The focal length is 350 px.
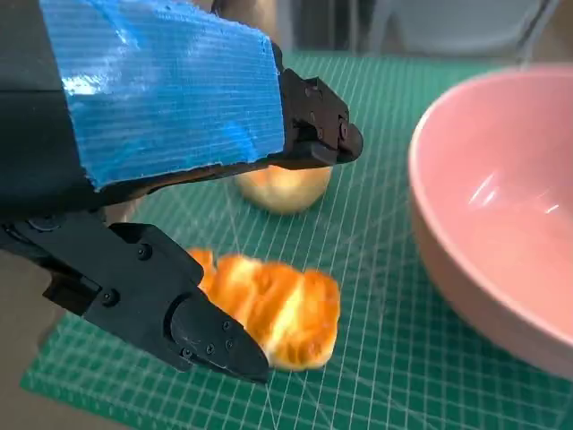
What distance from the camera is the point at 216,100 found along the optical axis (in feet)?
0.232

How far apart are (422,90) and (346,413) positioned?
0.322m

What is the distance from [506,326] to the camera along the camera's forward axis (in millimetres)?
137

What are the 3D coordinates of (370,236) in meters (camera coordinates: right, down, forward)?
(0.064, 0.014, 0.263)

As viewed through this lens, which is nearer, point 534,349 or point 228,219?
point 534,349

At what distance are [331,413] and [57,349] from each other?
179 millimetres

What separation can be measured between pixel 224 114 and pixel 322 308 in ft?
0.494

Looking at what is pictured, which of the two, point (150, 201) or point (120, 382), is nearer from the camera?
point (120, 382)

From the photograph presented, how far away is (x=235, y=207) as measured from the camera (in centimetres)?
29.1

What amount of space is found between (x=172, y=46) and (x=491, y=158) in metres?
0.245

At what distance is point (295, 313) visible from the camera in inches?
7.65

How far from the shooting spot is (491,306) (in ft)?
0.442

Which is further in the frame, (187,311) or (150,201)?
(150,201)

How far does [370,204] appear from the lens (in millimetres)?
282

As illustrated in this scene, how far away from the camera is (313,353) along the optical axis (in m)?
0.186

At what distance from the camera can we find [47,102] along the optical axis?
2.00 inches

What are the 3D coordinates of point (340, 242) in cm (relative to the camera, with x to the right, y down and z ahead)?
(4.1, 1.9, 26.2)

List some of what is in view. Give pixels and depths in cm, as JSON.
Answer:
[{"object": "bun", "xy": [282, 188], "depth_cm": 25.8}]
